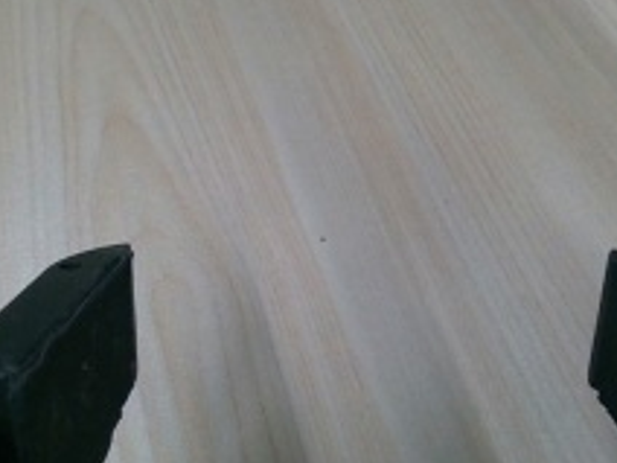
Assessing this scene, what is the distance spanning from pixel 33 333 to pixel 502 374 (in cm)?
10.1

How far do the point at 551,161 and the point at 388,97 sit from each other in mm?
46

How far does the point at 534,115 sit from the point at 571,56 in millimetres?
25

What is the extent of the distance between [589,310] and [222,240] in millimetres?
86

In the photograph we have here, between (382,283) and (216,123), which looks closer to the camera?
(382,283)

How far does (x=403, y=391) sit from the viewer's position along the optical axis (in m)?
0.135

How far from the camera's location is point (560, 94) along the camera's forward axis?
6.76 inches

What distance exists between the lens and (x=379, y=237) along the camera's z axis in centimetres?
15.3

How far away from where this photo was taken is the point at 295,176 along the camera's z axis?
161 millimetres

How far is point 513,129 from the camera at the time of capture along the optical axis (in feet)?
0.547

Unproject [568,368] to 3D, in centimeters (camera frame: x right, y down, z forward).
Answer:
(5.7, 3.0, 13.7)

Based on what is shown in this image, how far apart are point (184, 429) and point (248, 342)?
0.023m

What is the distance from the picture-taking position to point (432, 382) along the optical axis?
0.446ft

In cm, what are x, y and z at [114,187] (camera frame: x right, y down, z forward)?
(-4.9, -1.1, 16.1)

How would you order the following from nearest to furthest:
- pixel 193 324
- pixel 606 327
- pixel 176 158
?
1. pixel 606 327
2. pixel 193 324
3. pixel 176 158

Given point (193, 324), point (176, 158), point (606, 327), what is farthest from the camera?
point (176, 158)

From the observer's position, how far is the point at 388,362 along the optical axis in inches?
5.45

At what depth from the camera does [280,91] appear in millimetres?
174

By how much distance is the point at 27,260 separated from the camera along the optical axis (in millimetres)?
151

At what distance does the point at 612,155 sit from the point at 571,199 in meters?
0.018

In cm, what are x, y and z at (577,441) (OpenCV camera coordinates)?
(5.5, 4.3, 13.0)

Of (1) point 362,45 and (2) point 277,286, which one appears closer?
(2) point 277,286
